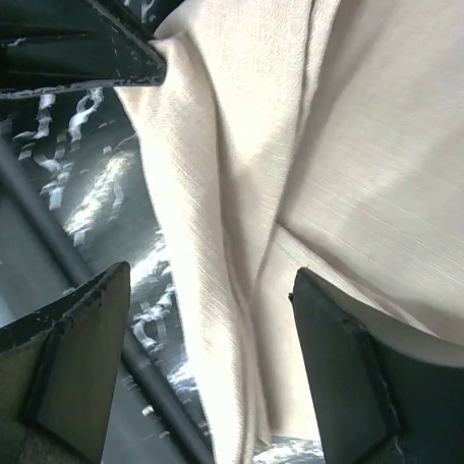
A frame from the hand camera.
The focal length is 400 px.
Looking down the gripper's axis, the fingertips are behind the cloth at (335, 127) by 0.059 meters.
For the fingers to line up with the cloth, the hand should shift 0.055 meters to the right.
